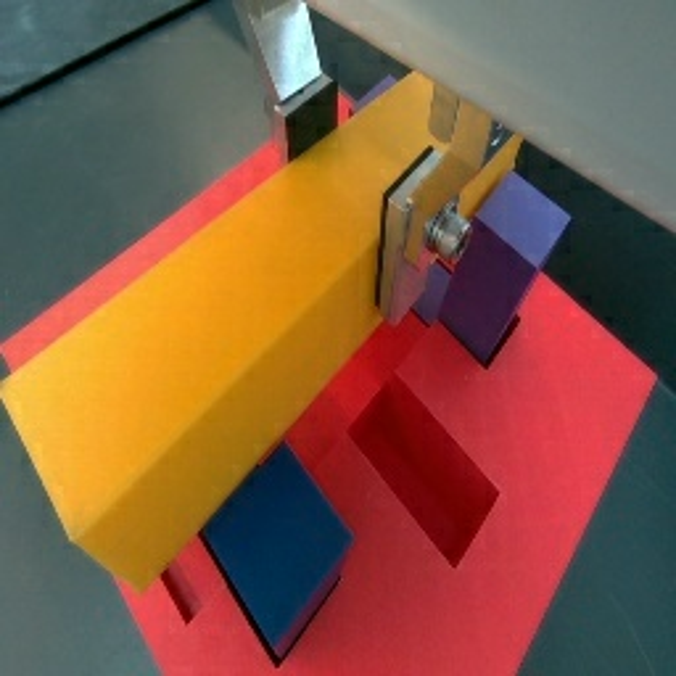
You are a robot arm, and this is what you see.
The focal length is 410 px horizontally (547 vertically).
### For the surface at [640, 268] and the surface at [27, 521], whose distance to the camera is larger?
the surface at [640, 268]

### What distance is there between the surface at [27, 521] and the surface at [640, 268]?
363mm

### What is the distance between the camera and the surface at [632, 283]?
256mm

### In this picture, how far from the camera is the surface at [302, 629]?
146mm

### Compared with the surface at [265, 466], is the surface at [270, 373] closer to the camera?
yep

